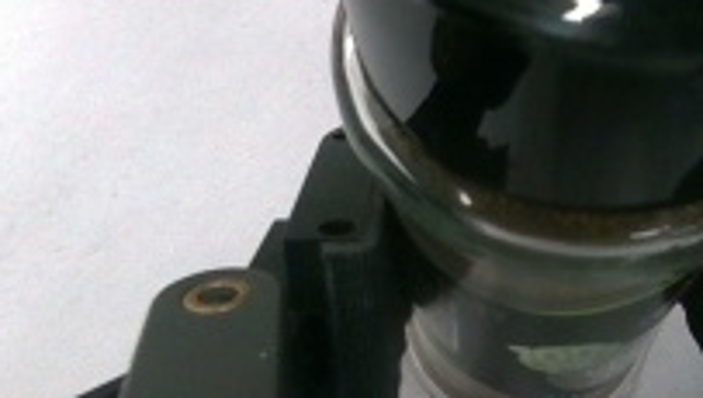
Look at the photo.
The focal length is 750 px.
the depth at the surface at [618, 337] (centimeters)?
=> Around 6.7 cm
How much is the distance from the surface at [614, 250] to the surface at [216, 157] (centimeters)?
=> Around 11.7 cm
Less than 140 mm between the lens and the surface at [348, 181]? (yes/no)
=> Yes
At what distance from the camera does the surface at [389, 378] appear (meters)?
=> Around 0.065 m
